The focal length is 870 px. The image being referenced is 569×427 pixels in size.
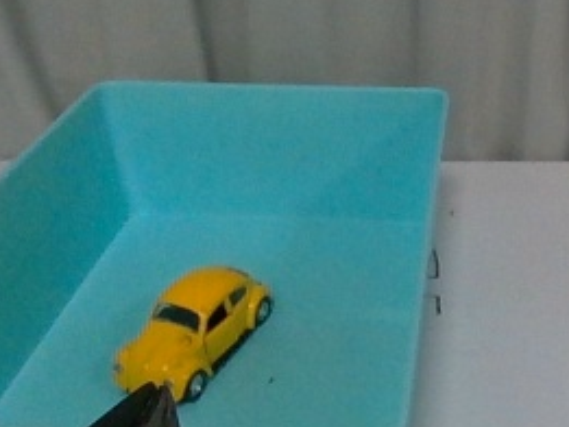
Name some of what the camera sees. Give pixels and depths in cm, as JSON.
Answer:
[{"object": "yellow beetle toy", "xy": [192, 330], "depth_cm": 45.1}]

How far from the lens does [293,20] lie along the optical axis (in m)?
0.574

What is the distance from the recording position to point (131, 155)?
616 millimetres

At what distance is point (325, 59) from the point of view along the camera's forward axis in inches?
23.09

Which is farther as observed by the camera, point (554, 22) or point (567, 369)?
point (554, 22)

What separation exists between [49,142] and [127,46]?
9.1cm

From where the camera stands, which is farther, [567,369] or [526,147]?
[526,147]

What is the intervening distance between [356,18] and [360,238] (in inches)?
5.88

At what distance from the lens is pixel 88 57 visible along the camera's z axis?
617 mm

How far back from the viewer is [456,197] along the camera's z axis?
63.9 centimetres

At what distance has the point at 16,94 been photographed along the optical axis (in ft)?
2.066

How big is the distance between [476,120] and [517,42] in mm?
61

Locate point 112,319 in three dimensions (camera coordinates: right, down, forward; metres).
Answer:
(-0.100, 0.063, 0.541)

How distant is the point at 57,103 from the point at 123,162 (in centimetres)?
6.8

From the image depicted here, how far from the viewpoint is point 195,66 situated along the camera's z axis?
23.51 inches

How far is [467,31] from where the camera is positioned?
1.846ft

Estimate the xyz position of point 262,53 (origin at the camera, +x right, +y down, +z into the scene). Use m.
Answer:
(-0.013, -0.107, 0.592)
